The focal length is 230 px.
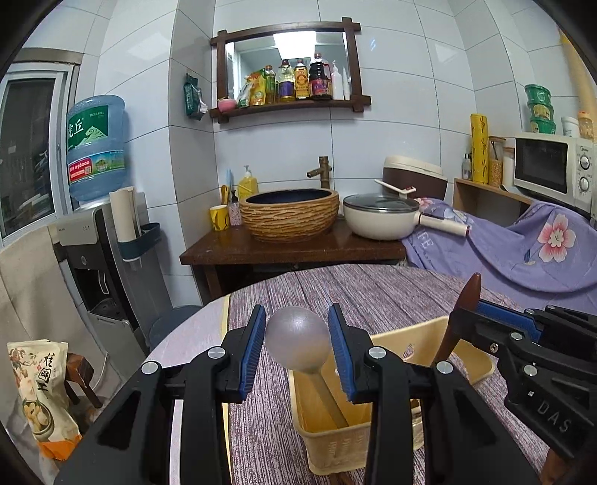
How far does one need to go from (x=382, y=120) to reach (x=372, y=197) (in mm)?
486

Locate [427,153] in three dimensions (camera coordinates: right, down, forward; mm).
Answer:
(667, -506, 967)

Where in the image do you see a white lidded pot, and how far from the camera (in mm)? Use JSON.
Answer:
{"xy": [381, 218], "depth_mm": 675}

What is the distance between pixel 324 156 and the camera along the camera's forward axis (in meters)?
1.021

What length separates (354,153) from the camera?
1.007 meters

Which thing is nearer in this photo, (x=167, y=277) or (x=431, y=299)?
(x=431, y=299)

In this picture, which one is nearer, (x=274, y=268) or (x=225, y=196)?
(x=274, y=268)

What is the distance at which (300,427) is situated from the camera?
0.312ft

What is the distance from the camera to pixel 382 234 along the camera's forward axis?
0.703 meters

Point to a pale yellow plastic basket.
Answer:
(328, 448)

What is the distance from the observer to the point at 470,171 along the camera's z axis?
89.3cm

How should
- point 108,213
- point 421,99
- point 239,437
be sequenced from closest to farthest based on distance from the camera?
point 239,437
point 108,213
point 421,99

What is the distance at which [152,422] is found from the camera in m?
0.042

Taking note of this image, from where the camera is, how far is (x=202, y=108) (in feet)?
2.414

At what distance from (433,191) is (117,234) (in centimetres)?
118.6

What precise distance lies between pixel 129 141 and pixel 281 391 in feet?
3.203

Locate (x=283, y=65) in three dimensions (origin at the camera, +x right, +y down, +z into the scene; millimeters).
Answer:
(-71, -855, 794)

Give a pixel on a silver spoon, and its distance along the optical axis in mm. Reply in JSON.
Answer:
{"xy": [299, 341], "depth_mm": 112}

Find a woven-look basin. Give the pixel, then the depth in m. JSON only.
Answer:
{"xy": [289, 213], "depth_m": 0.704}

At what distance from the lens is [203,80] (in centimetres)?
80.0

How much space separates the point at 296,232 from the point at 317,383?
63.5 cm

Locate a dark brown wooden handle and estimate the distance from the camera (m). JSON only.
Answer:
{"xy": [465, 302], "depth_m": 0.107}

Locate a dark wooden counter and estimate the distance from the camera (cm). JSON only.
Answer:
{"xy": [291, 250], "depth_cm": 72.2}
